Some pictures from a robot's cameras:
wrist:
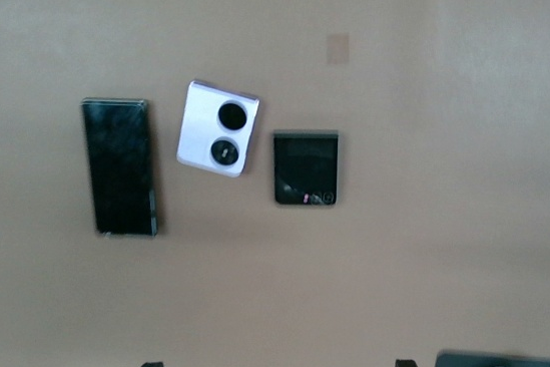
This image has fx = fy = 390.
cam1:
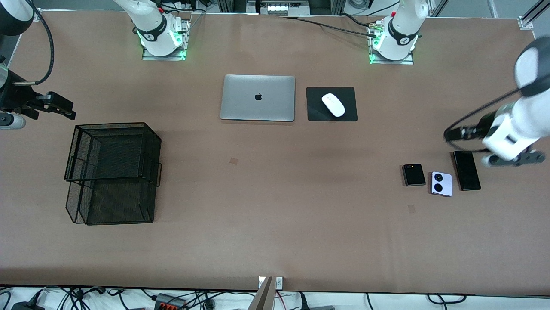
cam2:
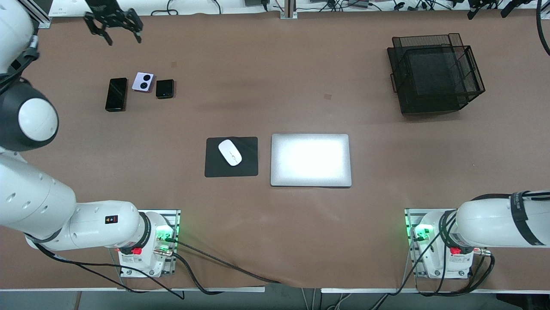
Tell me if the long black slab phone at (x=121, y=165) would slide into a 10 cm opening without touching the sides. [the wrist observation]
yes

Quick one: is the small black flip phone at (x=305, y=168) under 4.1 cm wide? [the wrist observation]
no

